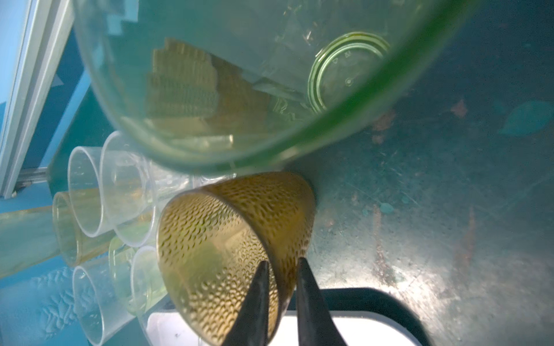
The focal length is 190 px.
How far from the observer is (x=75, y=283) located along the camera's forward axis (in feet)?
0.76

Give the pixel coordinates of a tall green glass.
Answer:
(210,89)

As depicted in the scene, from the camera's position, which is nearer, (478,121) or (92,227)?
(478,121)

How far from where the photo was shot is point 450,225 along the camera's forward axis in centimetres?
12.4

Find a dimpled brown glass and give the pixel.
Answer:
(224,233)

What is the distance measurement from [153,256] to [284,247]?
124mm

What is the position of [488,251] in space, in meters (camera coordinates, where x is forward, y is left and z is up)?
(0.117, -0.126, -0.053)

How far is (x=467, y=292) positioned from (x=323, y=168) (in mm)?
116

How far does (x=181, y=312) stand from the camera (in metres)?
0.10

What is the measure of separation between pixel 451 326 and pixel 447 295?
19mm

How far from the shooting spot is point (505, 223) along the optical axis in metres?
0.11

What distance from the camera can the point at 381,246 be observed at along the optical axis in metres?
0.14

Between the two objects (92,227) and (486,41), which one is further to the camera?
(92,227)

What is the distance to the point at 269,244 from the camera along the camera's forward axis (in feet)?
0.25

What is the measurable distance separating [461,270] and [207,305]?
0.16 metres

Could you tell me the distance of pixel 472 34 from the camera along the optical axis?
4.42 inches

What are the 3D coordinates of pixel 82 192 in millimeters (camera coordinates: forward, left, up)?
(214, 217, -35)

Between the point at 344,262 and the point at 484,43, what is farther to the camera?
the point at 344,262

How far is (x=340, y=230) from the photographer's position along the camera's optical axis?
159mm
